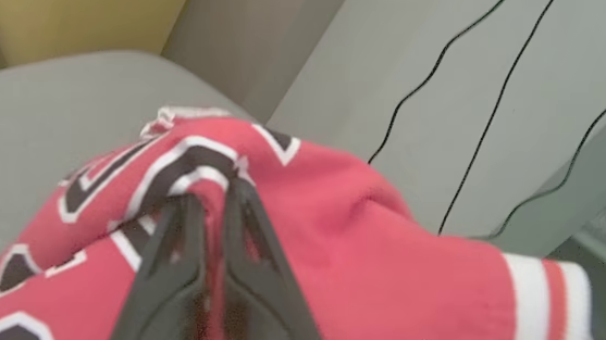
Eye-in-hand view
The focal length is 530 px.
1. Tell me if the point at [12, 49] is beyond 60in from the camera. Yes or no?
No.
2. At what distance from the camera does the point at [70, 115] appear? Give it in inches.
19.1in.
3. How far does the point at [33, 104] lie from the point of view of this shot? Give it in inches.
18.5in.
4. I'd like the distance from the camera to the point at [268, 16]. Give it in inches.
35.4in.
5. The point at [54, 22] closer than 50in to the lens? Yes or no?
Yes.
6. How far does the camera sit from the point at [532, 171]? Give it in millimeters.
1013mm.
